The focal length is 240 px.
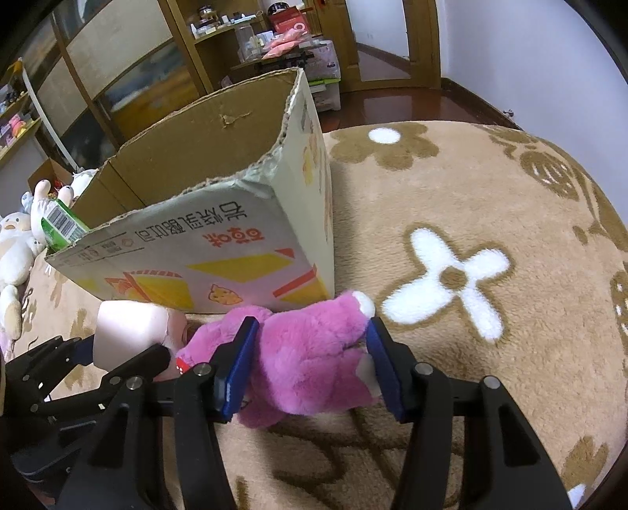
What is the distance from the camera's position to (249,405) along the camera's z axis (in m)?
0.105

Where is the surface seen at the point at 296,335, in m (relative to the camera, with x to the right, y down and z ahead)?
(-0.008, 0.033, 0.104)

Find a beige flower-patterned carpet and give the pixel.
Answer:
(470, 235)

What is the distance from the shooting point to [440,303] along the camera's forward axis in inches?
5.28

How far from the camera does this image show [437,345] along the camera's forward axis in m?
0.122

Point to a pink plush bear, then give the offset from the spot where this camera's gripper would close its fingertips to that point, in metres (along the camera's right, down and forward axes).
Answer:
[310,348], offset (-0.002, 0.002, -0.028)

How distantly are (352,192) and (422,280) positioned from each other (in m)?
0.100

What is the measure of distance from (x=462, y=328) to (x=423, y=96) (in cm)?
183.1

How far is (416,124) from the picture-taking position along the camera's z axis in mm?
242

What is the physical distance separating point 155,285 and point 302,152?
0.122 meters

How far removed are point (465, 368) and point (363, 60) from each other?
6.293ft

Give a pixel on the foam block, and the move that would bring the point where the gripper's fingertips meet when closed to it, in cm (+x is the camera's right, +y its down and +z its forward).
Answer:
(129, 333), offset (-12.1, 1.1, -0.9)

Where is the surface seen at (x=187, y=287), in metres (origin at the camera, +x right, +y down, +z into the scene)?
(-0.076, 0.016, 0.132)

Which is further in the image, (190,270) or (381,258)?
(381,258)

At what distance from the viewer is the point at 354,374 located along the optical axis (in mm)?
97

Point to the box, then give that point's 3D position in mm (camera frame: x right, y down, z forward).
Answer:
(219,219), at (-34, -15, 82)

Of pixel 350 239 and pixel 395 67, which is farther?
pixel 395 67

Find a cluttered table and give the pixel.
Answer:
(282, 51)

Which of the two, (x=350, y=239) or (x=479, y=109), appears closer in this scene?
(x=350, y=239)

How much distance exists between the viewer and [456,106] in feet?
3.836

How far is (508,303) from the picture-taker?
117 mm

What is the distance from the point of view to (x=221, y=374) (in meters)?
0.074
